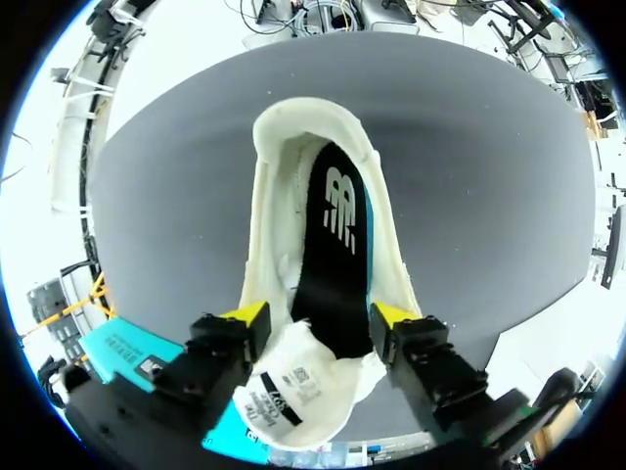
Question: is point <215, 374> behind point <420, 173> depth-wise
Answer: no

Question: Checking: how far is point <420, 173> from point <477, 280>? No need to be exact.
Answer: 141 millimeters

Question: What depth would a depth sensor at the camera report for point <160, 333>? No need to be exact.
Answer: 263 millimeters

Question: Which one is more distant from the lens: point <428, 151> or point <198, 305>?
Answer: point <198, 305>

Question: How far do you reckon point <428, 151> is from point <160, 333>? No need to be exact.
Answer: 488 millimeters

